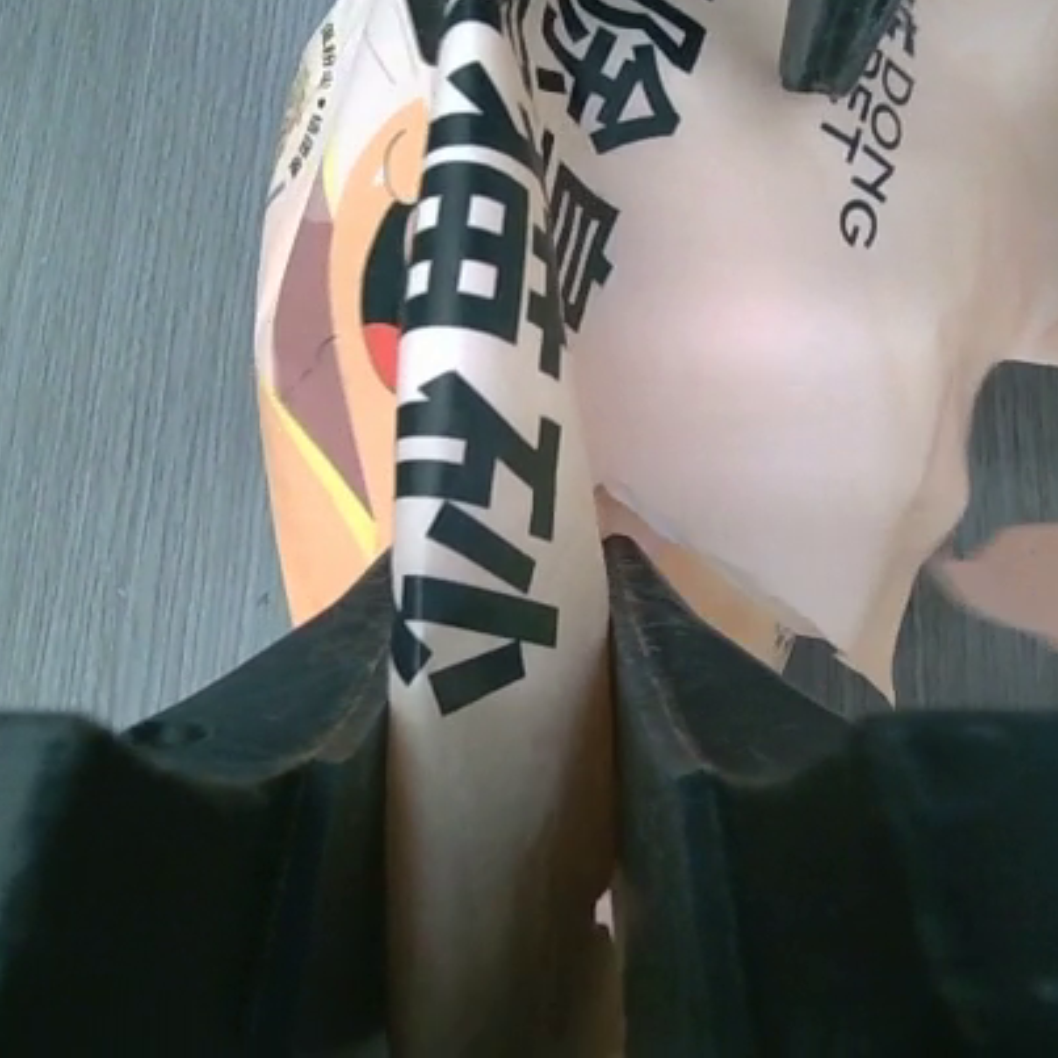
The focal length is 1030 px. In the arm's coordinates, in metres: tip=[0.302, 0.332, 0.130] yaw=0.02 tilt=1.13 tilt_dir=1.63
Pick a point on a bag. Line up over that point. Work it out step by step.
Bag: at (594, 284)
Spot straight below the gripper: (517, 550)
Gap right in the picture ≈ 0.012 m
Gap up in the picture ≈ 0.031 m
Picture right, in the arm's axes = (cos(yaw), sin(yaw)) = (cos(0.02), sin(0.02)) = (1.000, 0.020)
Picture up, in the arm's axes = (-sin(yaw), cos(yaw)) = (-0.020, 1.000)
Move = gap right × picture right + gap up × picture up = 0.012 × (1.000, 0.020) + 0.031 × (-0.020, 1.000) = (0.011, 0.031) m
Target = tip + move = (0.302, 0.332) + (0.011, 0.031) = (0.313, 0.363) m
Distance to move = √(0.011² + 0.031²) = 0.033 m
Lined up already (within 0.02 m)? 0.033 ≥ 0.02, so no
